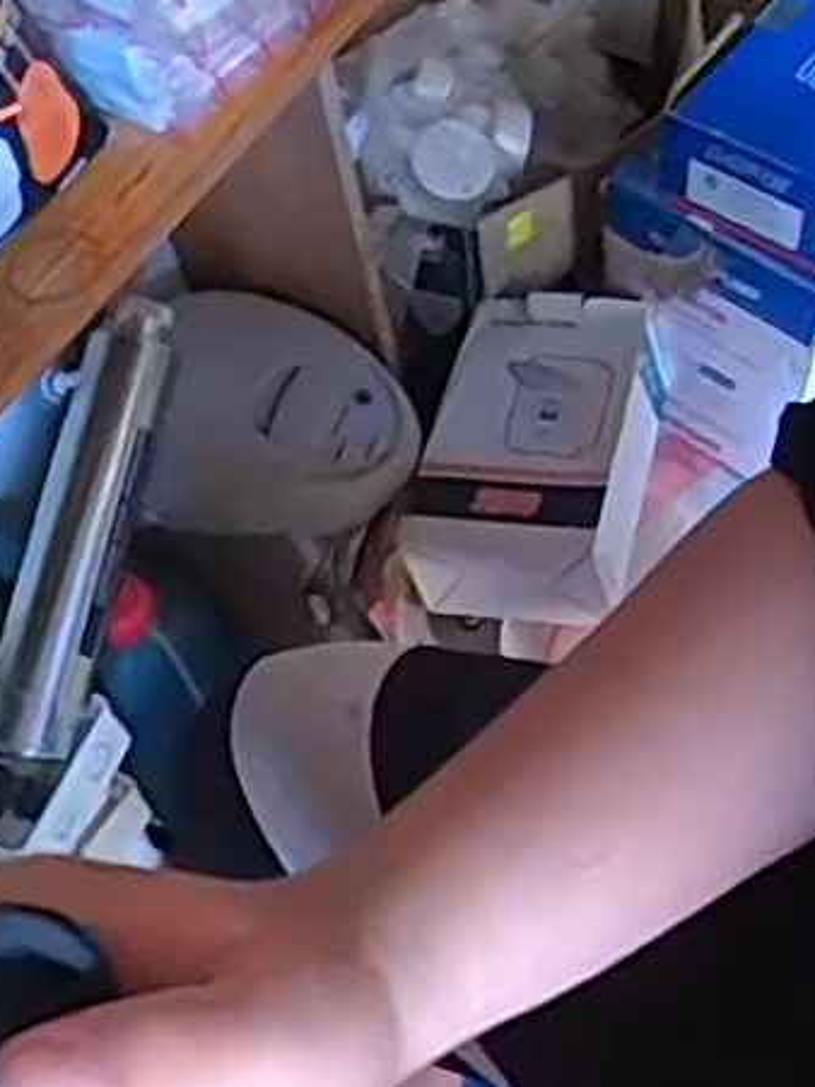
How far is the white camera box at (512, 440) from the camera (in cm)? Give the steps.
Edges: (567, 295), (496, 624)
Real span ≈ 25.6 cm
Span in pixels = √((567 − 496)² + (624 − 295)²) = 337 px
Focal length ≈ 1370 px
Distance = focal length × real span ÷ span in pixels = 1370 × 25.6 ÷ 337 = 104.1 cm
